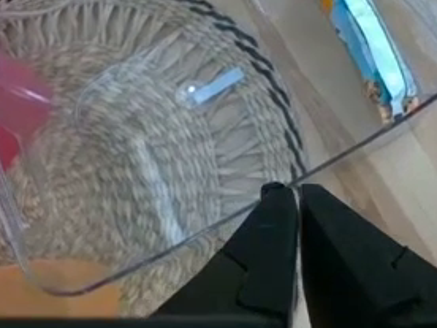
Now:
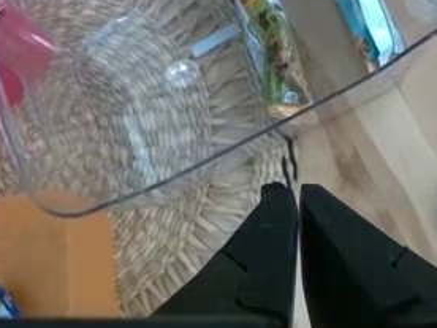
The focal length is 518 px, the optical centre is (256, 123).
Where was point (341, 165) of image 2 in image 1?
hidden
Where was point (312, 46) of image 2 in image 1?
[321, 89]
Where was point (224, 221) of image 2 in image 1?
hidden
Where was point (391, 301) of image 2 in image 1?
on the gripper
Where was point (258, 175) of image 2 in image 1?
hidden
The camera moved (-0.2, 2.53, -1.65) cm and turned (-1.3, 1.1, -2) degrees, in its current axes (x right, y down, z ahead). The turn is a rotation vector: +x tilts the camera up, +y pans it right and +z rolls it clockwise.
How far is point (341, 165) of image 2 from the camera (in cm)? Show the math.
In image 1: hidden, so can't triangulate
Depth by eye ~ 35.2 cm
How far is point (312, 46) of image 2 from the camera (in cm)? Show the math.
In image 1: (321, 89)
Lens distortion: small
With the camera's turn undone = (321, 89) rotated by (1.3, -1.1, 2) degrees = (312, 79)
Disparity in y = 79 - 46 = 33 px
Pixels from centre = 79 - 123 = -44 px
Depth = (focal length * move down - pixels from centre * move ahead) / disparity = (518 * 2.53 - (-44) * (-1.65)) / 33 = (1310.54 - 72.6) / 33 = 1237.94 / 33 = 37.5 cm
